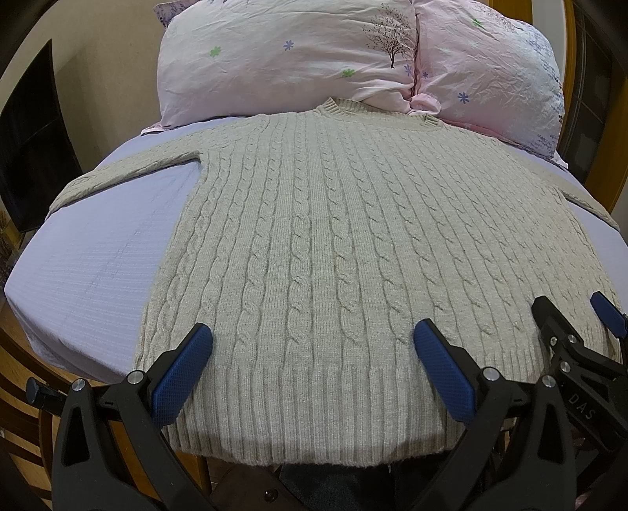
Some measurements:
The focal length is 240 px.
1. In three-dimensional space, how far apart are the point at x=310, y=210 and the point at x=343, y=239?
3.9 cm
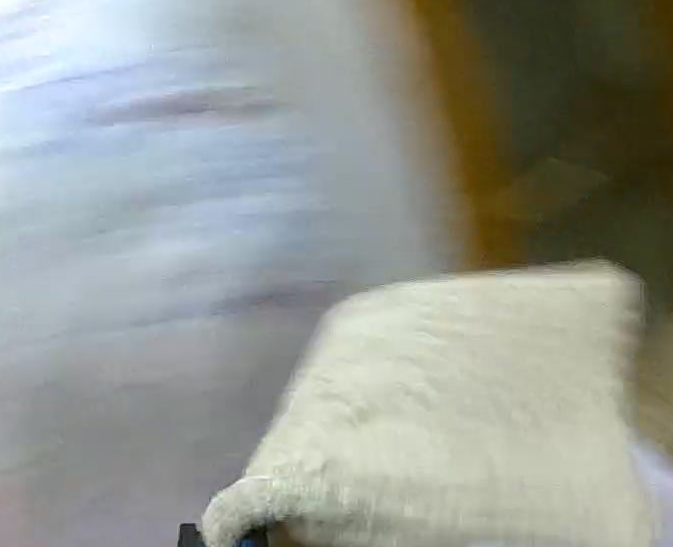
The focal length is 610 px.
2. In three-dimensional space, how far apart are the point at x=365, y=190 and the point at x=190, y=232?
10.6 cm
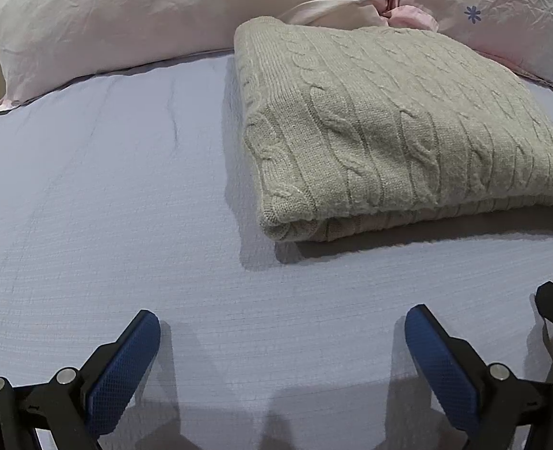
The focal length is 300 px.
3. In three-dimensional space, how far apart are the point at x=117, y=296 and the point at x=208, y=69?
21.1 cm
